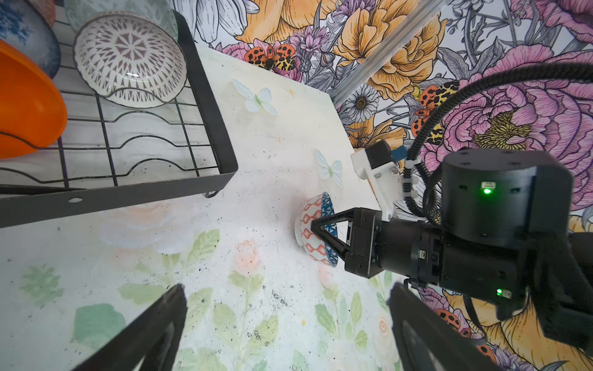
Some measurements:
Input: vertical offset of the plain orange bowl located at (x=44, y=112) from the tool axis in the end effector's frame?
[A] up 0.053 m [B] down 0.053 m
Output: A
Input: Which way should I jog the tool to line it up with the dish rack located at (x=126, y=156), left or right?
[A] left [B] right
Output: A
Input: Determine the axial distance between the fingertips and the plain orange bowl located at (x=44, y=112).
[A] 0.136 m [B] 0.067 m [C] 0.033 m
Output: A
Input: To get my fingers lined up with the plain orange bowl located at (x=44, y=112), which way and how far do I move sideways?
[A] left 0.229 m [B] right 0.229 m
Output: A
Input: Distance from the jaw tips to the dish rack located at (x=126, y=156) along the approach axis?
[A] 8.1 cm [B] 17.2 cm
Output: B
